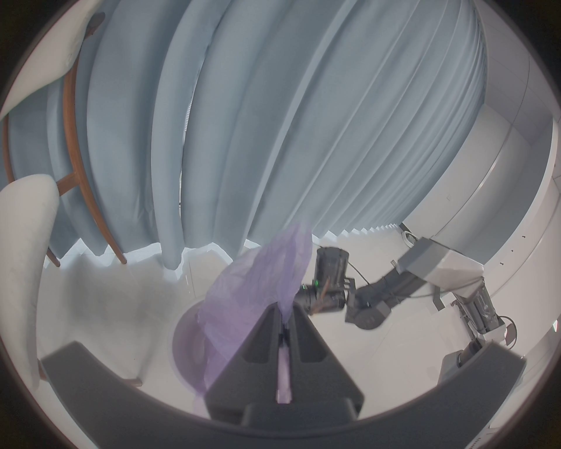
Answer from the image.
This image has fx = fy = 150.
**Question:** Need depth of the spot at (199, 286) from the camera. (Unit: mm)
**Answer:** 496 millimetres.

**Question:** Need depth of the spot at (218, 169) from the camera. (Unit: mm)
**Answer:** 389 millimetres.

**Question:** Need depth of the spot at (224, 204) from the camera. (Unit: mm)
**Answer:** 473 millimetres.

**Question:** Need depth of the spot at (211, 280) from the camera. (Unit: mm)
**Answer:** 535 millimetres.

**Question:** Need depth of the spot at (213, 181) from the camera. (Unit: mm)
**Answer:** 400 millimetres.

**Question:** Need depth of the spot at (365, 272) from the camera. (Unit: mm)
**Answer:** 942 millimetres.

